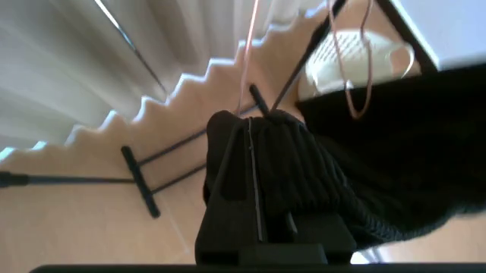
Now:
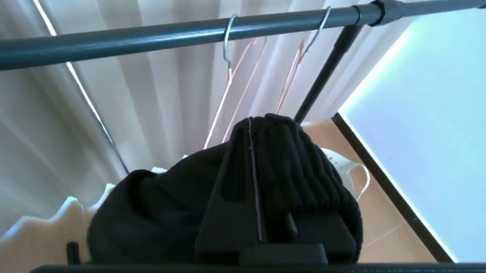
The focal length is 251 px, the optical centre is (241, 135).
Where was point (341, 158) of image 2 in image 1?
[381, 41]
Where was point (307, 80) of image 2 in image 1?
out of view
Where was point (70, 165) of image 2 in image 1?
[101, 77]
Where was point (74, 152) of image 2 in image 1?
[101, 63]
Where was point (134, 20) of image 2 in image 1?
out of view
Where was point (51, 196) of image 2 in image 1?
[93, 108]
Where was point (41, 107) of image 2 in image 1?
[54, 16]
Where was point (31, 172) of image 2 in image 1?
[69, 88]
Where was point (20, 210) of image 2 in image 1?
[72, 123]
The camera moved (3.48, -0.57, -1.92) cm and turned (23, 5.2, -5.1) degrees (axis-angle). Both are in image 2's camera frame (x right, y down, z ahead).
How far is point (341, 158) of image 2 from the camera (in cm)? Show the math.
Match in image 1: (381, 41)
Lens distortion: small
Corrected for the turn = (381, 41) rotated by (-23, -5.2, 5.1) degrees = (349, 158)
Disparity in x = 349 − 341 = 8 px, too small to triangulate
Estimated depth ≈ 128.4 cm
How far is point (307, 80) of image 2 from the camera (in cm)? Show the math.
Match in image 1: out of view, so can't triangulate
Estimated depth ≈ 126.6 cm
